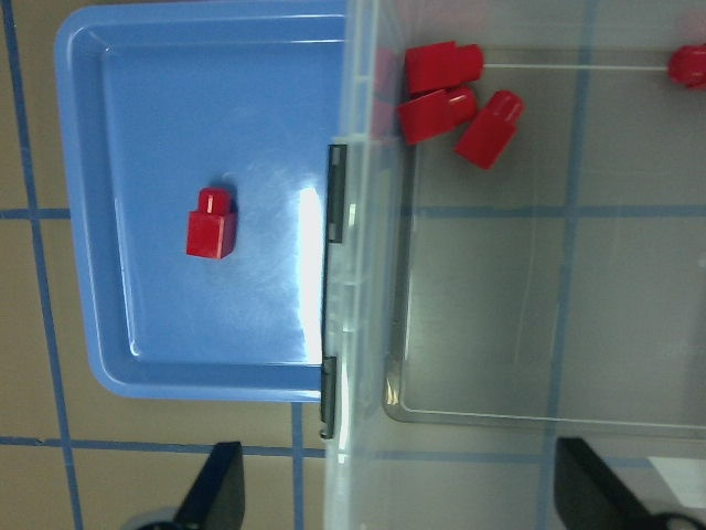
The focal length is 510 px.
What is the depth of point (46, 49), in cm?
43.5
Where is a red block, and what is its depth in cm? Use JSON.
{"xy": [212, 223], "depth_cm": 42.6}
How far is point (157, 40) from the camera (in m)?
0.42
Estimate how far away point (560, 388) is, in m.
0.46
